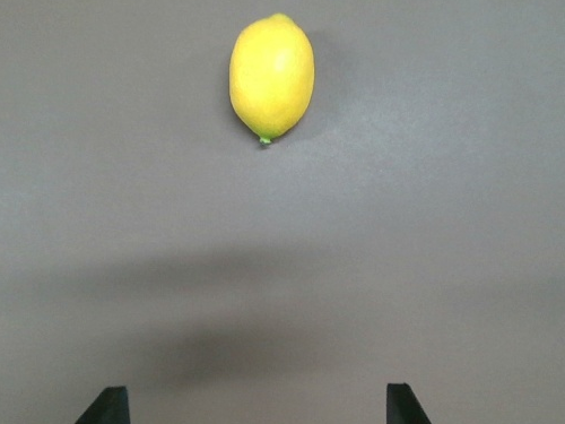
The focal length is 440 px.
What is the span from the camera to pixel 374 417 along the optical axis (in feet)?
1.211

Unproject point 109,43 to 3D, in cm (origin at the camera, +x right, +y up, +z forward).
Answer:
(-14.2, 13.8, 36.4)

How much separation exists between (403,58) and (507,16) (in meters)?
0.091

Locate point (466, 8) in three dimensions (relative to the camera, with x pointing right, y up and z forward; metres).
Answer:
(0.149, 0.165, 0.359)

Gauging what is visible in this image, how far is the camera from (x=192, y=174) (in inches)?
14.41

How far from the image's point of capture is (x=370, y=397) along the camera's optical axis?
36.9 cm

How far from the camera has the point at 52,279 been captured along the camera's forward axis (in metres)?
0.370

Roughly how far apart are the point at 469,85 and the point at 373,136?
8.9 cm

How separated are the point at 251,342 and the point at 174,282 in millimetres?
83

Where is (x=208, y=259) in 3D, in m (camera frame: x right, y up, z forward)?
(-0.062, -0.040, 0.368)

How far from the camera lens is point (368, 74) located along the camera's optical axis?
362mm

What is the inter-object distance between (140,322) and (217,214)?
114 millimetres

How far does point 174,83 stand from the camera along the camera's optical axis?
36.4 cm

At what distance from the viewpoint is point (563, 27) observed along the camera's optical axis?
1.174ft

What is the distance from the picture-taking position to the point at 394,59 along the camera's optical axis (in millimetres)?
361

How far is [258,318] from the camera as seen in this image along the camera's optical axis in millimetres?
368

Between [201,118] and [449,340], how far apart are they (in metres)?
0.281

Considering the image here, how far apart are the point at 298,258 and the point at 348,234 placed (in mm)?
46
